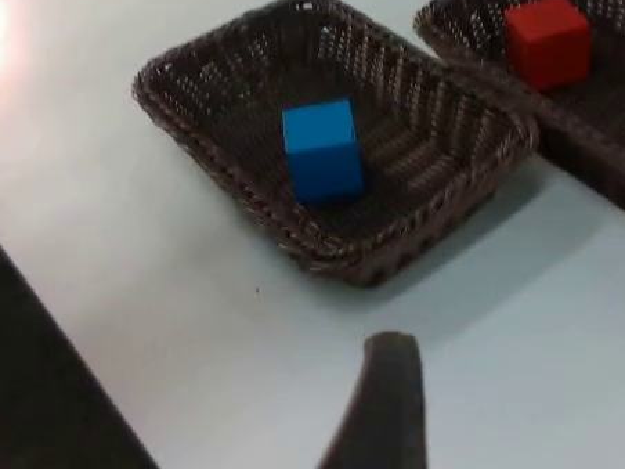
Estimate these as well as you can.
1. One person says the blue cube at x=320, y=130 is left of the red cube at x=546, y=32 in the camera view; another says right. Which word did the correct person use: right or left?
Left.
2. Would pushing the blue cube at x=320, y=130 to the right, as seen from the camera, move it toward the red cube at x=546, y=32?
Yes.
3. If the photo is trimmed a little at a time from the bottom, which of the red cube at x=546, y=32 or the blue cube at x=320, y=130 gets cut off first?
The blue cube.
